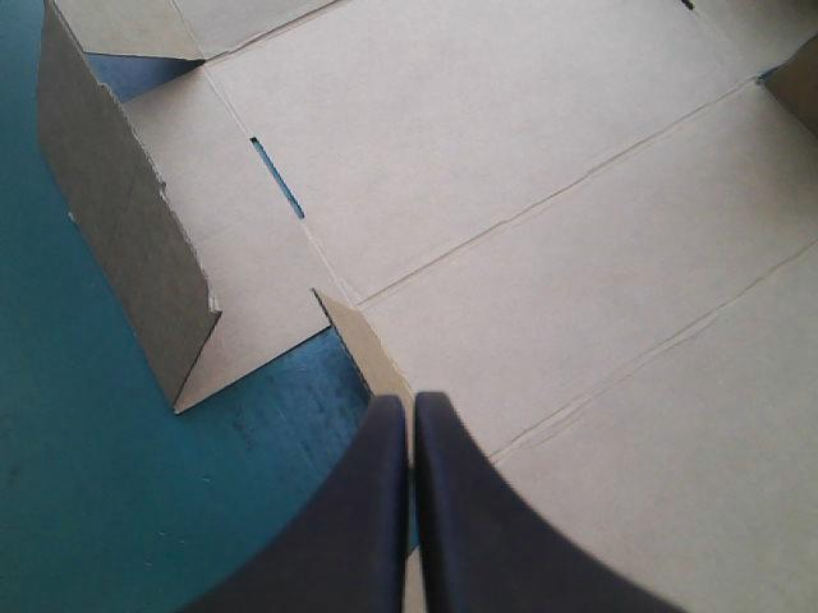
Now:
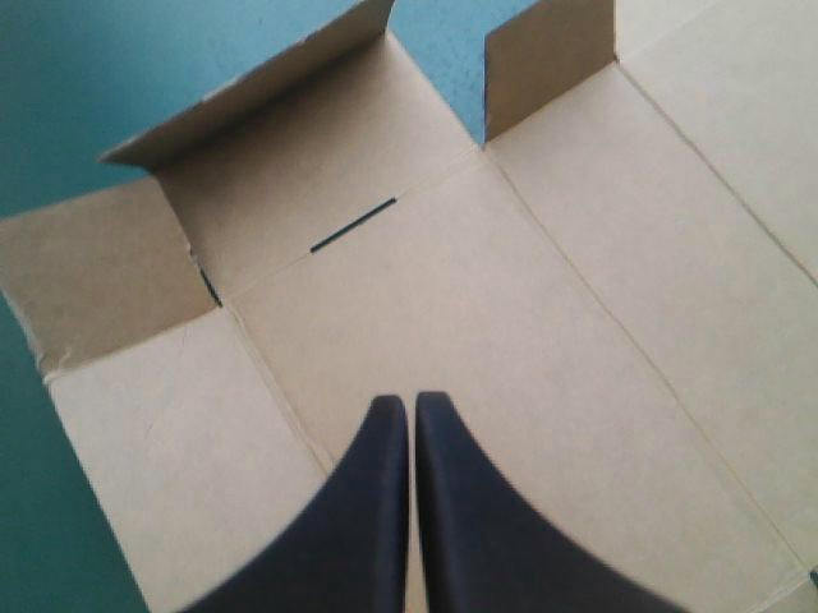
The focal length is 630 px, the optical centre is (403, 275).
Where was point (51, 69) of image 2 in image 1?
out of view
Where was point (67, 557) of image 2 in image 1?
out of view
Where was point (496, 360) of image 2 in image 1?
hidden
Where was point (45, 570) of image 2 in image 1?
out of view
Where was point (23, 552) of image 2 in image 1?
out of view
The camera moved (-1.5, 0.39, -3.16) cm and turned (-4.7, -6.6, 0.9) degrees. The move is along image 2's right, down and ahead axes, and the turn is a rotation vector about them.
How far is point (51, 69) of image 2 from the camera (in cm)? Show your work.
In image 1: out of view, so can't triangulate
Depth ≈ 41.9 cm
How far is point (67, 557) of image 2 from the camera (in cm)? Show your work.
In image 1: out of view, so can't triangulate
Depth ≈ 33.8 cm
